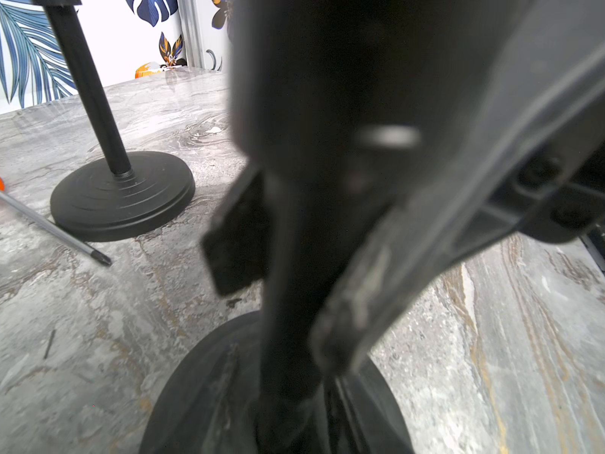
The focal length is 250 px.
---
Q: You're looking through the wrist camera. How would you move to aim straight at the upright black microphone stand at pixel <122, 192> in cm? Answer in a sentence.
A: That's 13.2 cm to the left and 0.9 cm up.
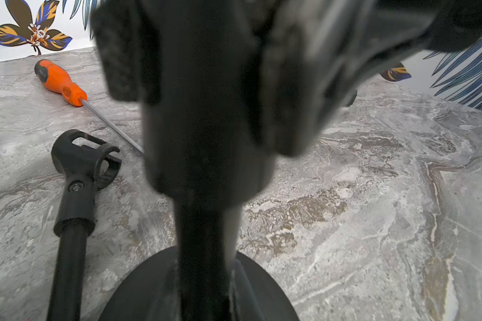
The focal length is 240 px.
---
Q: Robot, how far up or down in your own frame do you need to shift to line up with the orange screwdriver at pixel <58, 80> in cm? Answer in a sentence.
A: Moving 1.3 cm up aligns it.
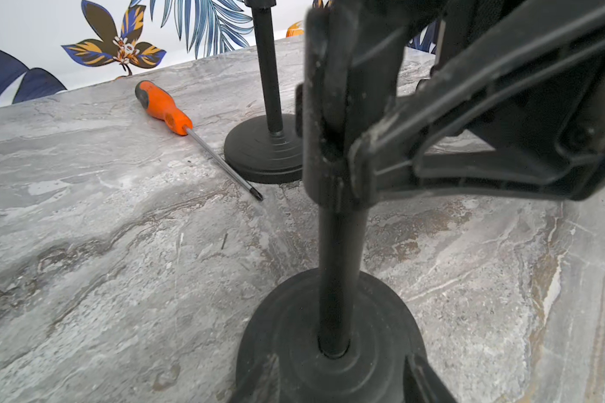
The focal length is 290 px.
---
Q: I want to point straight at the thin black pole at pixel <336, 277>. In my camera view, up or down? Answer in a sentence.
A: Nudge it up.
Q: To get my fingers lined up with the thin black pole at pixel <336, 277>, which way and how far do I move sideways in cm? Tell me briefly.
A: About 0.3 cm to the left, I think.
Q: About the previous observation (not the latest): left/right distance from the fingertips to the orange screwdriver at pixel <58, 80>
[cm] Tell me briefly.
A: About 19.1 cm to the left, I think.
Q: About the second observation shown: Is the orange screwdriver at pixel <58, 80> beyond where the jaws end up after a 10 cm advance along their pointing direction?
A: Yes.
